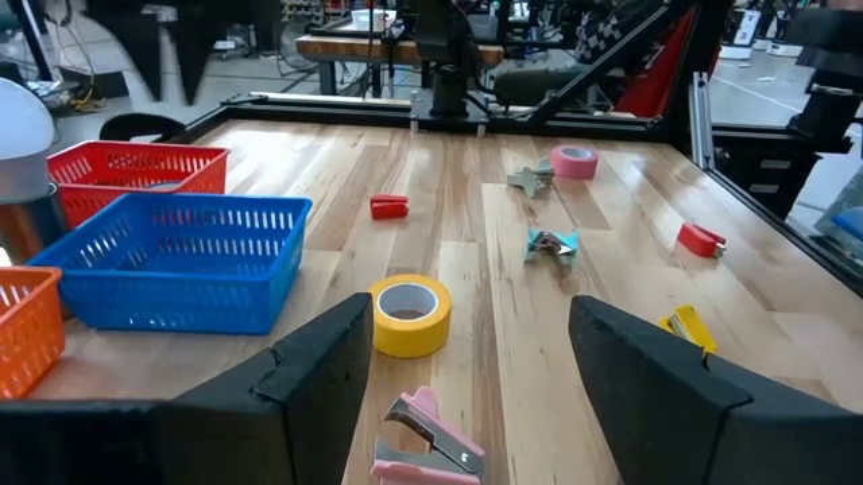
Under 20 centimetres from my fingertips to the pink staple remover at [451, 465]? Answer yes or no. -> yes
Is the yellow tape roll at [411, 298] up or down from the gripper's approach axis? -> down
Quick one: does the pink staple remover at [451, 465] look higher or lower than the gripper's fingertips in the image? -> lower
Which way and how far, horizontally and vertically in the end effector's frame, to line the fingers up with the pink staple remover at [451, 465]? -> left by 0.2 centimetres, down by 12.4 centimetres
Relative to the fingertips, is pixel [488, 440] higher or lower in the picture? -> lower
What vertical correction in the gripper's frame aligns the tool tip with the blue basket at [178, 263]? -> down by 8.4 centimetres
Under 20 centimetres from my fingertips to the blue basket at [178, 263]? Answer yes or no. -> no
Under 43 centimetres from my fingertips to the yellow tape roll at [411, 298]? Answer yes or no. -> yes
